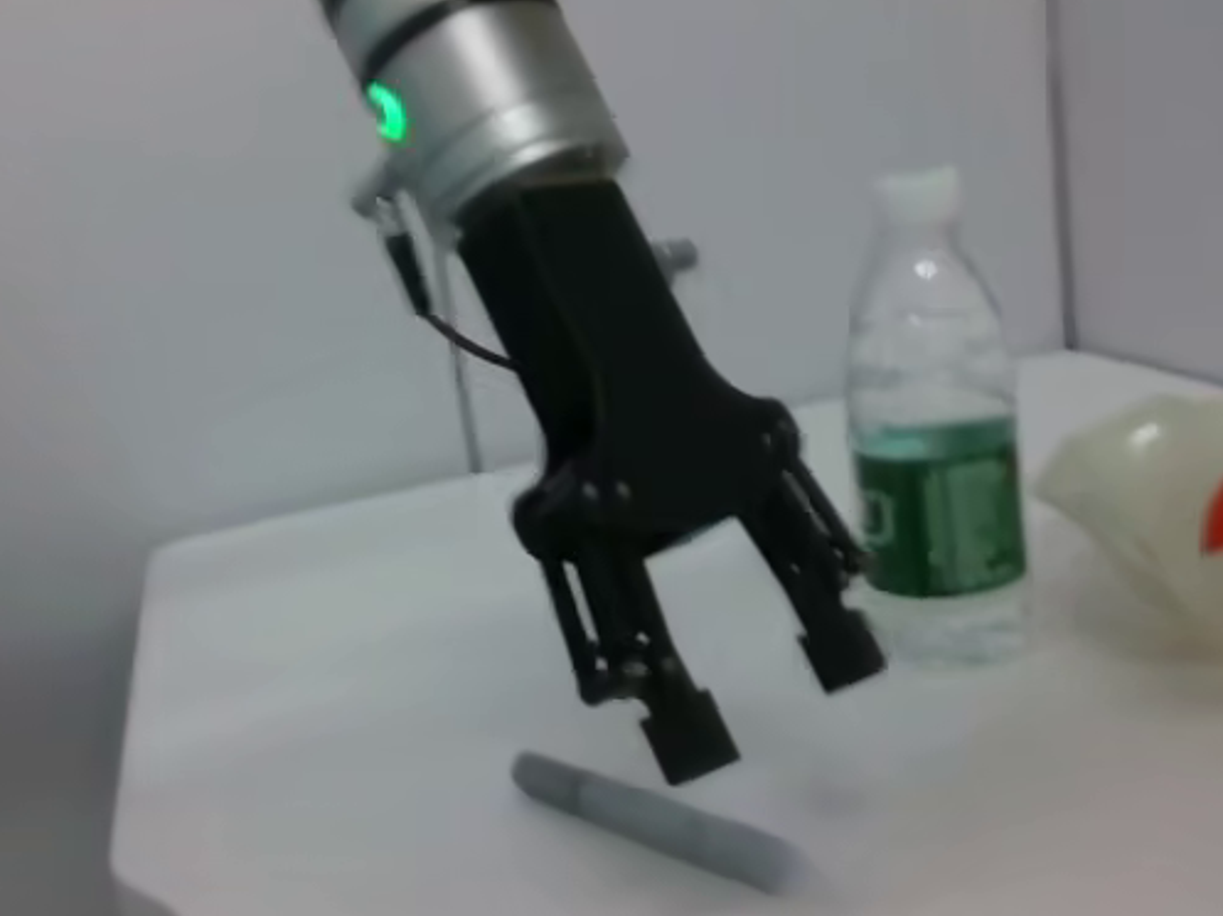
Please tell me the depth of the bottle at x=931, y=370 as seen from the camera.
51.4 cm

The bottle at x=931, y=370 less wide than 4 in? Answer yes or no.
Yes

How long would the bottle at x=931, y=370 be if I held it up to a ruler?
17.3 cm

